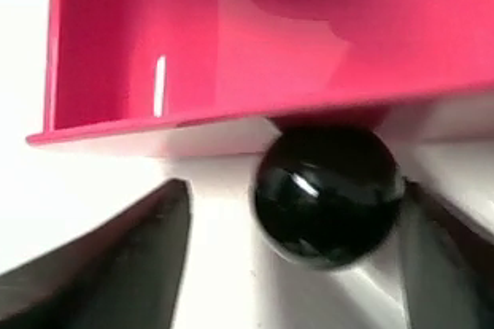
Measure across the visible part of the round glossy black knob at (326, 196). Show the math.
Actual size ≈ 2.9 cm
Edges: (253, 196), (402, 196)
Size in pixels = 402 - 253 = 149 px
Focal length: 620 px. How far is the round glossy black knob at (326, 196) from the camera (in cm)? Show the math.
Distance from the camera = focal length · actual size / size in pixels = 620 · 2.9 / 149 = 12.1 cm
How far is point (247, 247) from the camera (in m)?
0.181
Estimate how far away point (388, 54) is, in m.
0.145
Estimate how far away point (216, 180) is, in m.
0.191
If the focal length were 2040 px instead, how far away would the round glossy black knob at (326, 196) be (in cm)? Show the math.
Distance from the camera = focal length · actual size / size in pixels = 2040 · 2.9 / 149 = 39.7 cm
